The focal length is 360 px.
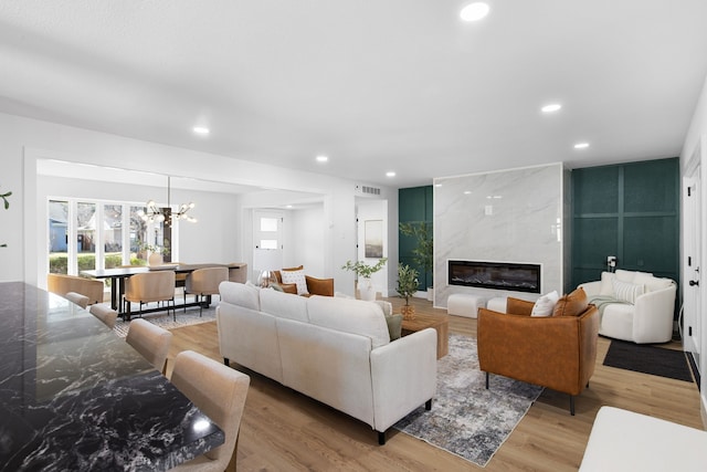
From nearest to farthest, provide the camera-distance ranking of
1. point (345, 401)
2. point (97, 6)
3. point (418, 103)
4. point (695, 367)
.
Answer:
point (97, 6), point (345, 401), point (418, 103), point (695, 367)

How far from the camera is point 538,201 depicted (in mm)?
5820

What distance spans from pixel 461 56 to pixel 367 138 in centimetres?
205

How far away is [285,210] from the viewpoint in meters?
10.9

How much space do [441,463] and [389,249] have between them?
647cm

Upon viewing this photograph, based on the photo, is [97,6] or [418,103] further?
[418,103]

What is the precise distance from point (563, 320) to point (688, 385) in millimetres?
1826

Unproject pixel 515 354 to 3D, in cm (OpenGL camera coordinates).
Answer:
(134, -98, -300)

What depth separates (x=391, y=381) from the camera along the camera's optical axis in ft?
7.93

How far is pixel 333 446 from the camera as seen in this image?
2.40 metres

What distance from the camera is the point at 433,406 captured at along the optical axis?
2.94 meters

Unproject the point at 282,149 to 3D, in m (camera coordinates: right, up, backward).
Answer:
(-0.96, 1.17, -4.91)

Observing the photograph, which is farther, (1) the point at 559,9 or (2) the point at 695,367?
(2) the point at 695,367

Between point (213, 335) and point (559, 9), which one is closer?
point (559, 9)

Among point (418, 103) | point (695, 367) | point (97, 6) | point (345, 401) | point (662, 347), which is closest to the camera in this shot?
point (97, 6)

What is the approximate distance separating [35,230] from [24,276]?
471 millimetres

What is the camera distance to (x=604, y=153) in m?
5.11

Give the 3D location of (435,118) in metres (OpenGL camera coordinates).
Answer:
(0.82, 1.17, -3.63)

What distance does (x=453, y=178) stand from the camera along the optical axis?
6.84 meters

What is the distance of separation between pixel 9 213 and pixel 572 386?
5.23 m

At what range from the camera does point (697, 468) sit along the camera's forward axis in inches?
52.2

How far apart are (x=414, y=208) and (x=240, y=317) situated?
575 cm

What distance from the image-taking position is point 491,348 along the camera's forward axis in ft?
10.3
